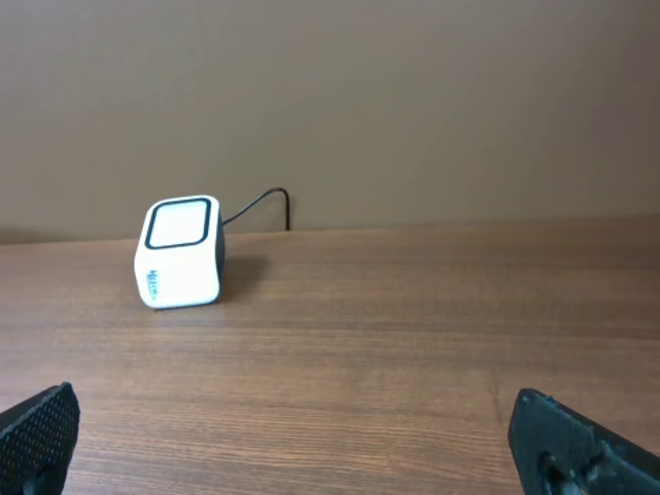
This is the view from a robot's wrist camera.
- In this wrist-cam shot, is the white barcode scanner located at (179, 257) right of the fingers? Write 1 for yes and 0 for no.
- 0
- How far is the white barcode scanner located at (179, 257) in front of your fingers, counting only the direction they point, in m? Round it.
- Estimated 0.36 meters.
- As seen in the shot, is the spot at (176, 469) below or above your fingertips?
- The spot at (176, 469) appears below the fingertips in the shot.
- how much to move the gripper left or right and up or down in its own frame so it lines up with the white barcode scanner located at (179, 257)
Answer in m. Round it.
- Move the gripper 0.12 meters to the left and 0.14 meters down.
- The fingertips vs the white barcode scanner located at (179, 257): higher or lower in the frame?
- In the frame, the fingertips appear lower than the white barcode scanner located at (179, 257).
